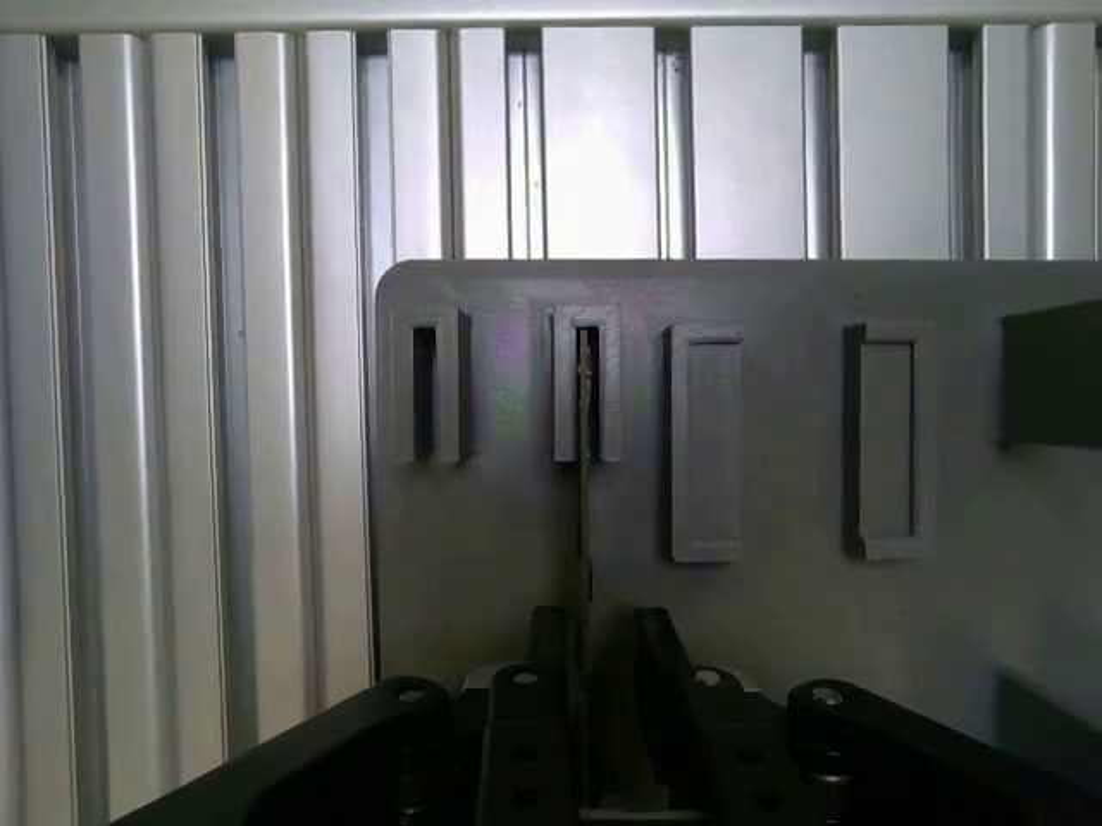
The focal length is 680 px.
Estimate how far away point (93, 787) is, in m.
0.180
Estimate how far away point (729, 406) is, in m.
0.166
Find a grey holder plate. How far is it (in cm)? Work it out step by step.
Position in the image: (801, 408)
Endpoints: (374, 498), (1083, 498)
Size in the image = 1083 - 374 = 709 px
True size ~ 18.5 cm
Depth = focal length * true size / size in the image = 680 * 18.5 / 709 = 17.7 cm
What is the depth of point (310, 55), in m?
0.178
